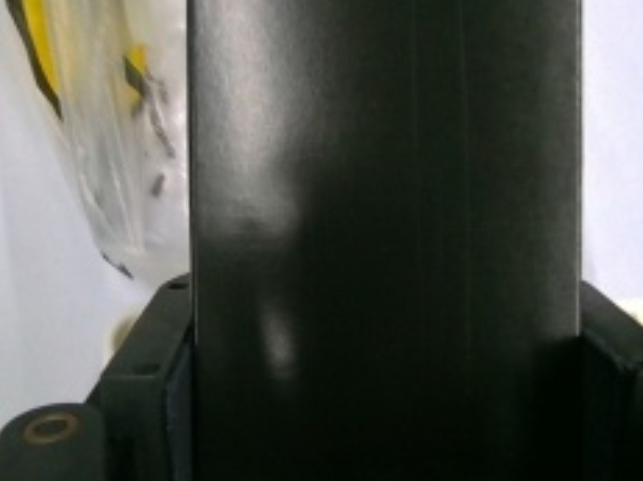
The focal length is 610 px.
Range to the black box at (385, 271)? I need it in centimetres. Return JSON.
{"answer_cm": 7.7}
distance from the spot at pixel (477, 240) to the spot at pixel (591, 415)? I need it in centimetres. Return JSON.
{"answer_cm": 2.6}
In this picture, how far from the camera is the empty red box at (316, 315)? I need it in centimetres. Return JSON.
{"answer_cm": null}
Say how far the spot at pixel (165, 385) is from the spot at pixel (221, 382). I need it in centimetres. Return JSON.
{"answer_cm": 1.0}
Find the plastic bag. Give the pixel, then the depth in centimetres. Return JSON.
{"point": [101, 90], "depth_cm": 19.0}
